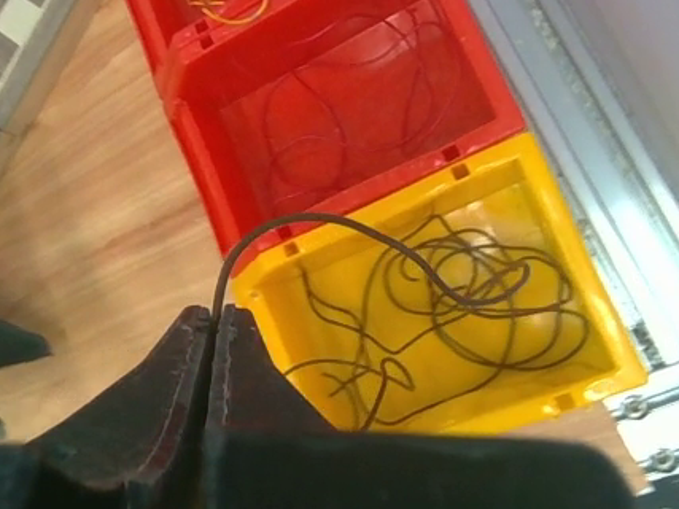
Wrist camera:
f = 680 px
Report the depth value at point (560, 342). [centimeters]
about 38.6 cm
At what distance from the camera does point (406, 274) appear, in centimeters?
about 40.1 cm
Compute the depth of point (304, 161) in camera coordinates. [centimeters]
about 42.5 cm
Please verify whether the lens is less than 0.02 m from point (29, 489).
no
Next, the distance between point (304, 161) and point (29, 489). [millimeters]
about 398 mm
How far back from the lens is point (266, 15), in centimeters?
about 35.1 cm
